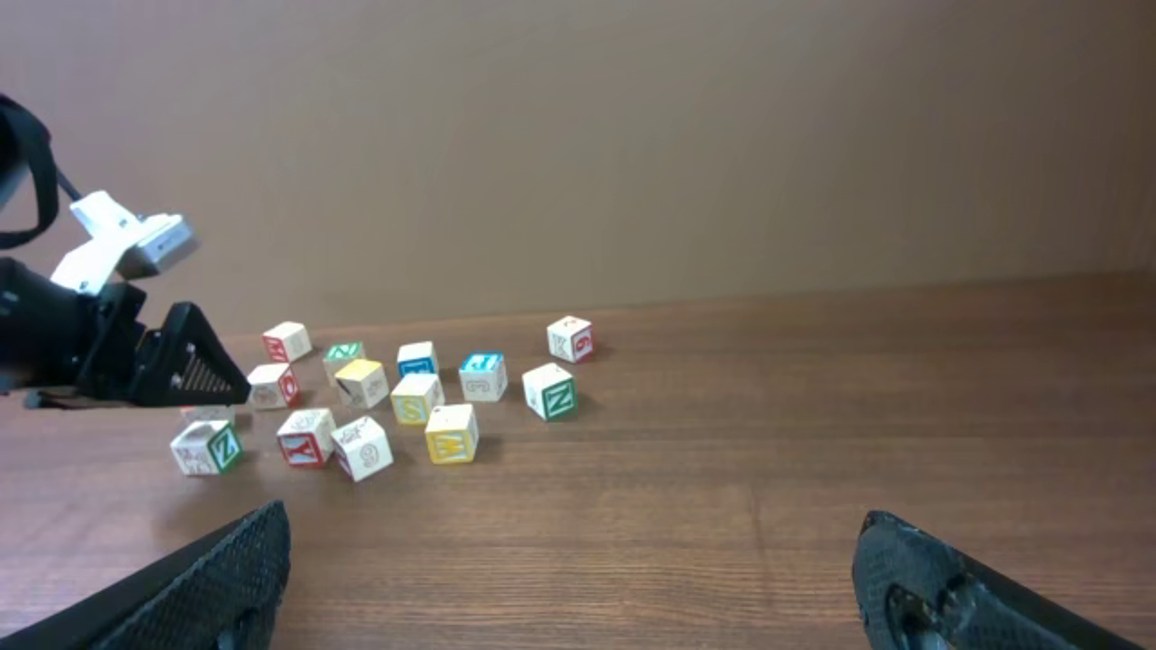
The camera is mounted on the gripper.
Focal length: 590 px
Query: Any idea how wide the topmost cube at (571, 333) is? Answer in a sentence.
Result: A gripper closing on the topmost cube at (571, 333) needs an opening of about 41 millimeters.
